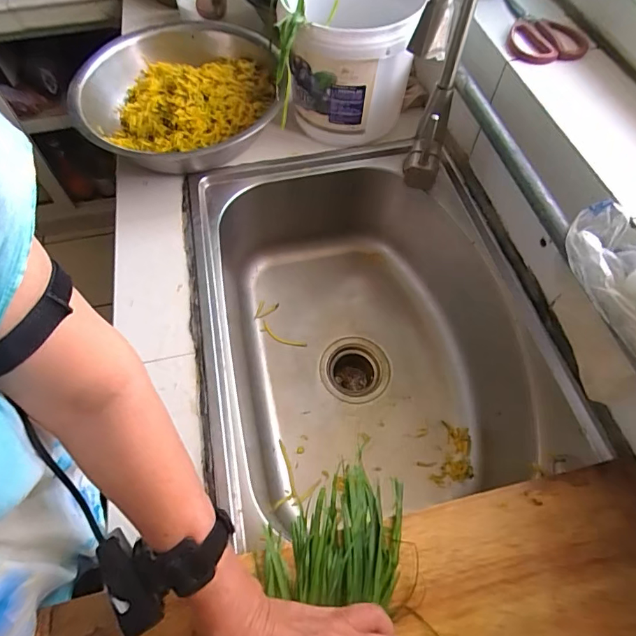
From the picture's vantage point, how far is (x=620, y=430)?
47.7 cm

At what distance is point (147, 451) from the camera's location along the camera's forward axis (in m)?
0.32

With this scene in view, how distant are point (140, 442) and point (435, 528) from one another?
0.902ft

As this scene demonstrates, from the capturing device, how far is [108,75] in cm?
65.1

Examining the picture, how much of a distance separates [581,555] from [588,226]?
293 mm

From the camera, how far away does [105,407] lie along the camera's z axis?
296mm

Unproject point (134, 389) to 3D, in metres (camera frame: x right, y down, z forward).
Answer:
(-0.127, 0.048, 0.308)

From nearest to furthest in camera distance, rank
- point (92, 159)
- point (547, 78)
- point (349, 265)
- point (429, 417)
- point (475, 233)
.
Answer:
1. point (547, 78)
2. point (475, 233)
3. point (429, 417)
4. point (349, 265)
5. point (92, 159)

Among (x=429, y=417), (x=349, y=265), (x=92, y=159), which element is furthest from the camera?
(x=92, y=159)

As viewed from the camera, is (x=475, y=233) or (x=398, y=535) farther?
(x=475, y=233)

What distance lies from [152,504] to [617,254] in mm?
435

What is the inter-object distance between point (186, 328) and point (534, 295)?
0.43 metres

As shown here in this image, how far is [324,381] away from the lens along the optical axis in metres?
0.71

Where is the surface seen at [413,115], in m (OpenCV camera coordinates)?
(0.156, -0.334, 0.709)

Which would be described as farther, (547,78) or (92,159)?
(92,159)

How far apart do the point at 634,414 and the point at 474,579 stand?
0.23 m

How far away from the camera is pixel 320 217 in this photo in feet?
2.45

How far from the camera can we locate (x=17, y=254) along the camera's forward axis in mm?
212

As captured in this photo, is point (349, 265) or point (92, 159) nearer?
point (349, 265)

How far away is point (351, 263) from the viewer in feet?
2.62

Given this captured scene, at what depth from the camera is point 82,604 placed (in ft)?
1.30

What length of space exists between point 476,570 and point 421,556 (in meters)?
0.05

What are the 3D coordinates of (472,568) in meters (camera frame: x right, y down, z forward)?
(0.134, 0.215, 0.412)
